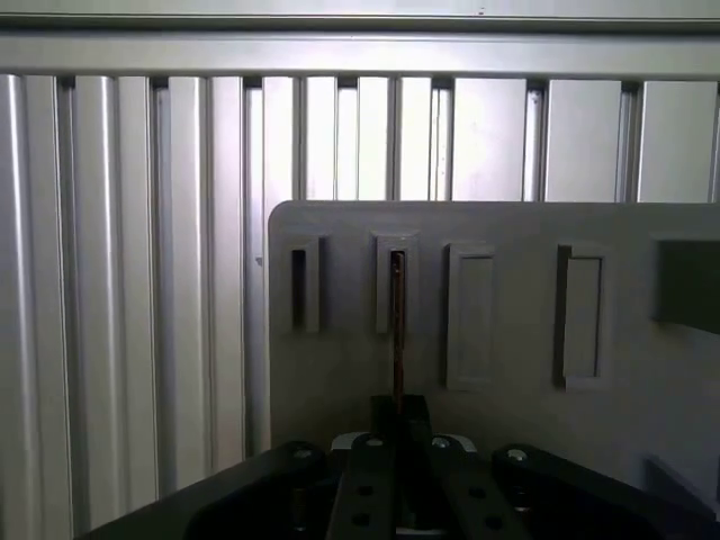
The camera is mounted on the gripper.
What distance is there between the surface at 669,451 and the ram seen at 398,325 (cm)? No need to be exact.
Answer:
Estimated: 13 cm.
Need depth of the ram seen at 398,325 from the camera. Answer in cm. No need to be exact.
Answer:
Roughly 17 cm from the viewpoint.
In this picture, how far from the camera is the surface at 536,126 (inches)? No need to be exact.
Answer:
About 7 in from the camera.
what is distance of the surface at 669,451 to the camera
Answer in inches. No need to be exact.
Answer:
Close to 7 in.
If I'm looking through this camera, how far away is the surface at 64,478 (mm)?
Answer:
About 198 mm from the camera.
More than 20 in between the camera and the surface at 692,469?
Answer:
no
